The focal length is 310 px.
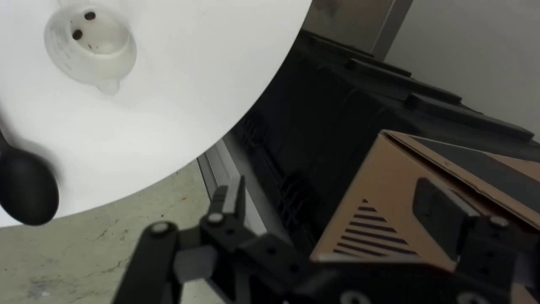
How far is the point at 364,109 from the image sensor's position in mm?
548

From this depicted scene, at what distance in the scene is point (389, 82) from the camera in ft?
2.348

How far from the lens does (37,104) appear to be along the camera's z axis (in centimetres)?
40.6

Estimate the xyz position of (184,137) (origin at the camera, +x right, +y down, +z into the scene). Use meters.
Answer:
(-0.137, -0.024, 0.500)

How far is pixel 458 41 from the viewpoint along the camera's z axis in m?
1.030

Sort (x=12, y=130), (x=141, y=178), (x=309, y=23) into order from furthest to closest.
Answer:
(x=309, y=23)
(x=141, y=178)
(x=12, y=130)

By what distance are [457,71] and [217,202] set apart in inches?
44.63

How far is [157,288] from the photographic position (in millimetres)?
82

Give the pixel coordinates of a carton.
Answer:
(375, 181)

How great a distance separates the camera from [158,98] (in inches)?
18.02

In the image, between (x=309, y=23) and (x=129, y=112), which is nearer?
(x=129, y=112)

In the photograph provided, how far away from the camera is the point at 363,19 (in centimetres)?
133.1

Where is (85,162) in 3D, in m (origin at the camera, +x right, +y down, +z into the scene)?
(-0.273, 0.015, 0.462)

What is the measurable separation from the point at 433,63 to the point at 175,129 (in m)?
0.997

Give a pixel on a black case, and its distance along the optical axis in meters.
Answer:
(312,109), 0.669 meters

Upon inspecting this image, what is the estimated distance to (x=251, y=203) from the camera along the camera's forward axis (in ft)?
2.470

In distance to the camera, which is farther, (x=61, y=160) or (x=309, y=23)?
(x=309, y=23)

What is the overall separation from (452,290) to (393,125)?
1.548 ft

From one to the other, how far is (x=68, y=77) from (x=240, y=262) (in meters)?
0.402
